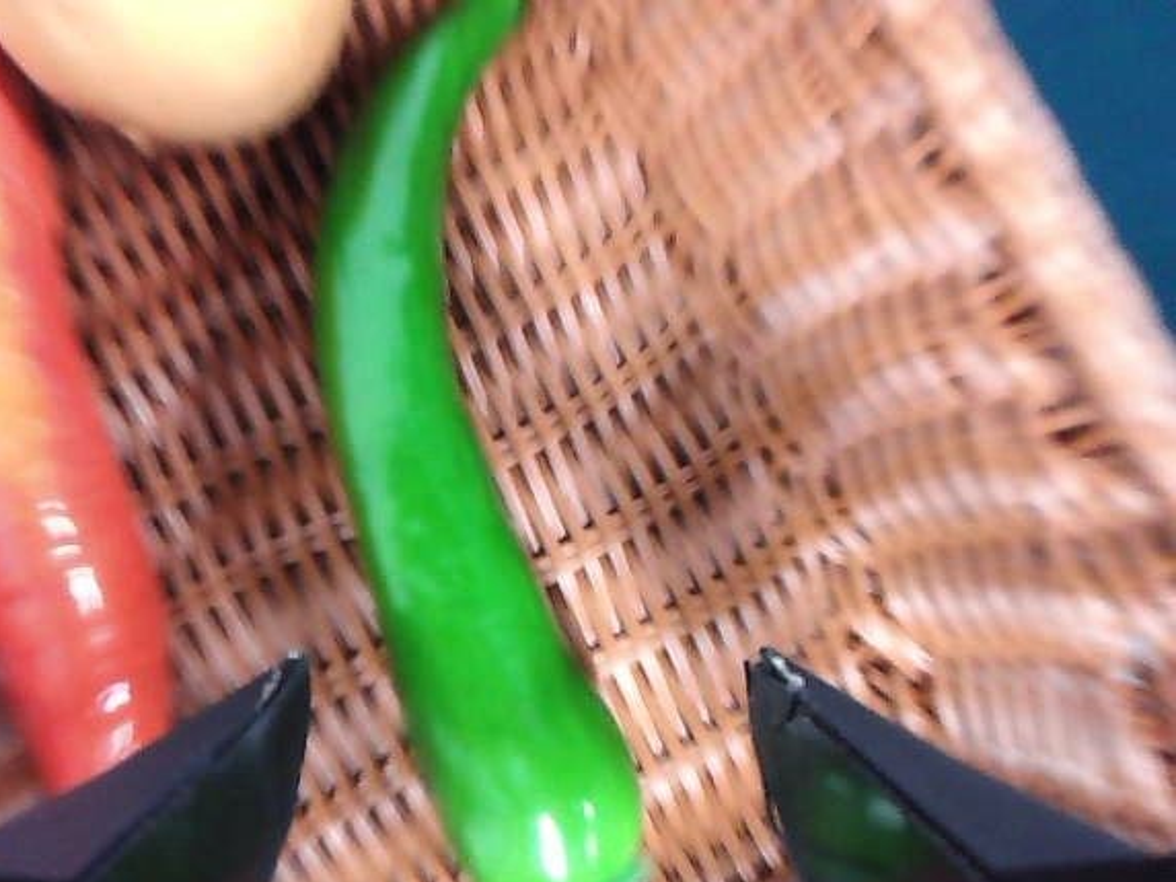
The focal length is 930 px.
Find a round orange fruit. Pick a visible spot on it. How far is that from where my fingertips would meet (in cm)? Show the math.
Where the fingertips would meet: pixel (533, 683), depth ≈ 13.3 cm
Round orange fruit: pixel (169, 52), depth ≈ 13.7 cm
Ahead = object depth - fingertip depth = 13.7 - 13.3 = 0.4 cm
Right of the fingertips ≈ -5.3 cm
Down from the fingertips ≈ -9.2 cm
Total distance = √(ahead² + right² + down²) = √(0.4² + (-5.3)² + (-9.2)²) = 10.6 cm
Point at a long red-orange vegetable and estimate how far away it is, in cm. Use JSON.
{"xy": [15, 455], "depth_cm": 14.3}
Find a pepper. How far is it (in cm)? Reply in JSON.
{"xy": [447, 535], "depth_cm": 14.6}
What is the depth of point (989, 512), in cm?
14.9
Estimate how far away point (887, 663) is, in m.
0.18
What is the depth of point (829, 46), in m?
0.14
